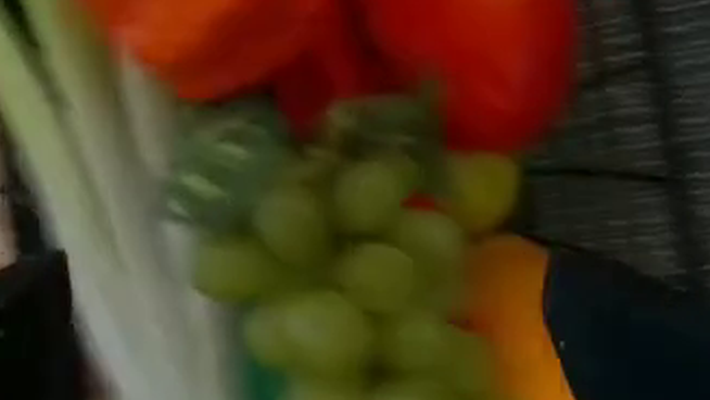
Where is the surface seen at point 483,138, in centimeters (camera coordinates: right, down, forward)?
(3.6, -1.8, 21.2)

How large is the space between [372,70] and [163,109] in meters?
0.074

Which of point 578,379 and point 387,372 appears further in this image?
point 387,372

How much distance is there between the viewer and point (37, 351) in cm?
8.9

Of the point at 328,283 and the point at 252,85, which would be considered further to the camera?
the point at 252,85

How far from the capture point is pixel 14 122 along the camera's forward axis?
8.97 inches

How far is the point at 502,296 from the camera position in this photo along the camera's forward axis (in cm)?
22.2

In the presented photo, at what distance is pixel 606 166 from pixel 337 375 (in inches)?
6.77

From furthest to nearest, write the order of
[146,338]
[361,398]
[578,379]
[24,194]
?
[24,194] → [146,338] → [361,398] → [578,379]

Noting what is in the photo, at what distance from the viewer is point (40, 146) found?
229 millimetres

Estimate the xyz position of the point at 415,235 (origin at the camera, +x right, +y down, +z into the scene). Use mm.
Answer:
(16, 9, 194)

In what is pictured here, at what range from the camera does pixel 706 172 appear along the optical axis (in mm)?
292

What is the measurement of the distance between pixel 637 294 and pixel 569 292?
13 millimetres

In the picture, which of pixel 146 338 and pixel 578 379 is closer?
pixel 578 379

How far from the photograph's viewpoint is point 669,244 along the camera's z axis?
11.69 inches

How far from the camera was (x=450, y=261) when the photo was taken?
0.198 m

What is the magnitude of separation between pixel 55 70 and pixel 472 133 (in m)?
0.135

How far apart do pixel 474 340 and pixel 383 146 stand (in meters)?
0.057

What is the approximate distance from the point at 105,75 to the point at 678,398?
0.641ft

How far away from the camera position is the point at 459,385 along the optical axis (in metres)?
0.188

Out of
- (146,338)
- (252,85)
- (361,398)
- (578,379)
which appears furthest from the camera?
(146,338)

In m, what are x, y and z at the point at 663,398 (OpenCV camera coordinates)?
(0.035, 0.023, 0.088)

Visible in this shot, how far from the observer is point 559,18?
202 millimetres
